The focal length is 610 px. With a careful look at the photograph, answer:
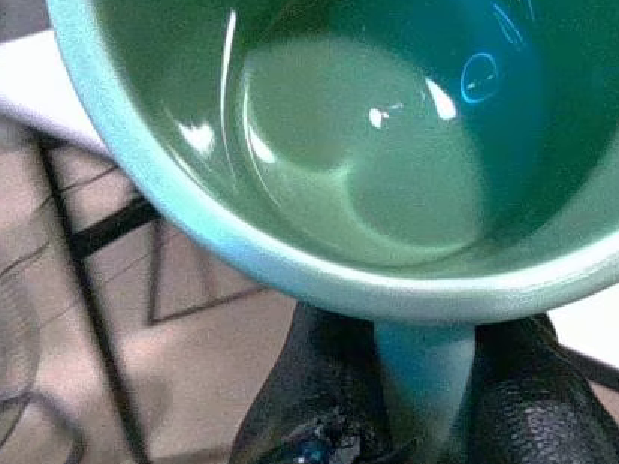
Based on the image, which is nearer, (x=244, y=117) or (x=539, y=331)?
(x=539, y=331)

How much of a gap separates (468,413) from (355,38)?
72 mm

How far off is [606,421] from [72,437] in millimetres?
1055

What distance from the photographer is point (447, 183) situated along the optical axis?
105 mm

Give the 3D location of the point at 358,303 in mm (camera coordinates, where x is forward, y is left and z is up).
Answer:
(53, -4, -6)

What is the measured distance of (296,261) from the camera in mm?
54

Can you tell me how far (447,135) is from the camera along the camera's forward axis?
107 mm

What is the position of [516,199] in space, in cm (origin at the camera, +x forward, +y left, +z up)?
(10.0, -3.5, 0.5)

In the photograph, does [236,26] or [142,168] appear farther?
[236,26]

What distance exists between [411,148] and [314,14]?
0.031 m

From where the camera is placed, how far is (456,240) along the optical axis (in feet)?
0.332

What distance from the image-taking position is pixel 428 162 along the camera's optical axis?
4.18 inches

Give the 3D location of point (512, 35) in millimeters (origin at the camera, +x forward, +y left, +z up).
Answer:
(104, -36, 35)

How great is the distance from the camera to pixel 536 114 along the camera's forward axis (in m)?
0.101

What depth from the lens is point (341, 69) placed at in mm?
110

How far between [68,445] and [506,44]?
3.406 ft

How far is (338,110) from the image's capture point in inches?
4.29

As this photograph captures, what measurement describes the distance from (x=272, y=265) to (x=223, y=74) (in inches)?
2.21

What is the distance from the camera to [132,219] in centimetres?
74.7

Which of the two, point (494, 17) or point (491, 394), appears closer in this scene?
point (491, 394)
